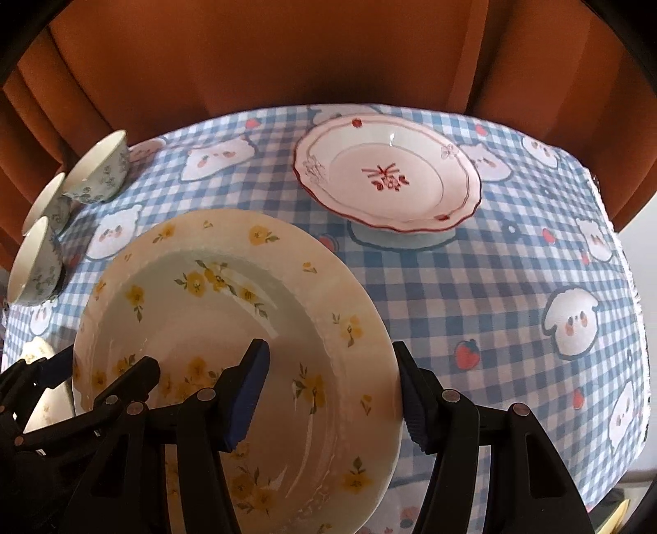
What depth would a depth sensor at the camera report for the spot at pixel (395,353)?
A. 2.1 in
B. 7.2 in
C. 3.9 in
C
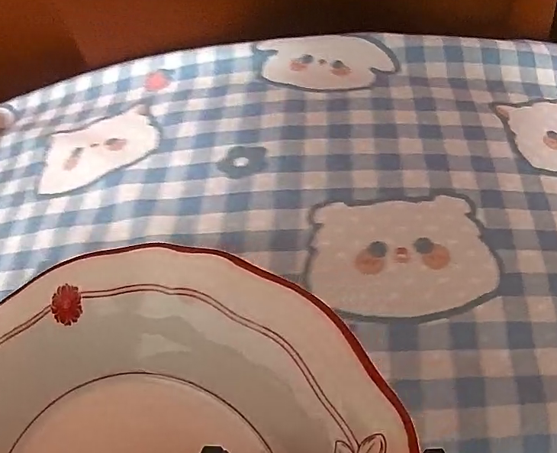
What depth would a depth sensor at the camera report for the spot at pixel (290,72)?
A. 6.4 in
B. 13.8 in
B
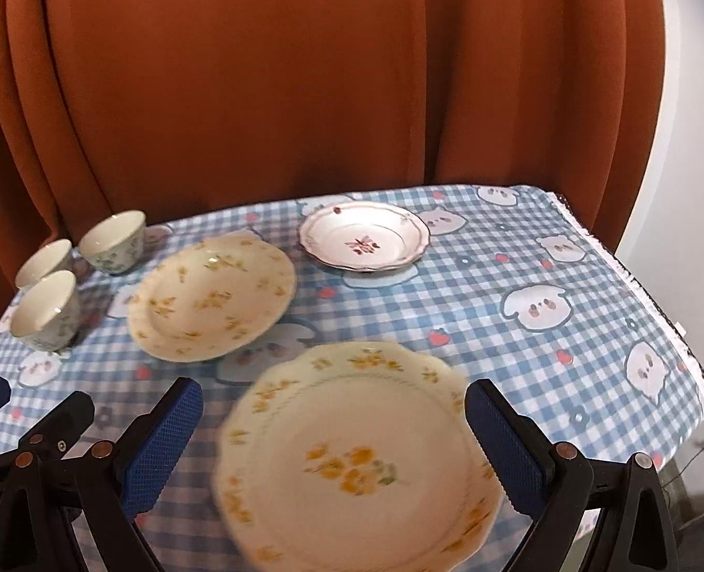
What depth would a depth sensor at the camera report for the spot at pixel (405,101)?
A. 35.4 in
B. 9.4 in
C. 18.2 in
C
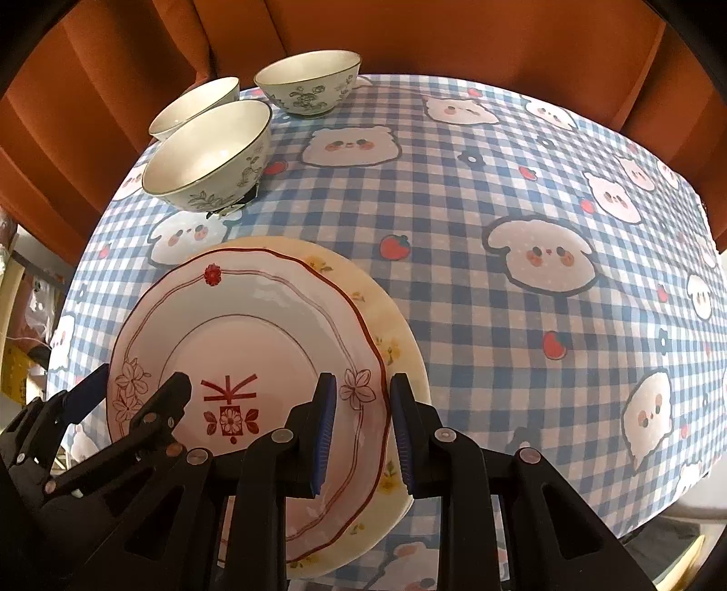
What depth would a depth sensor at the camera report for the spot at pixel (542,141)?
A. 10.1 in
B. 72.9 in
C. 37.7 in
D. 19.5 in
A
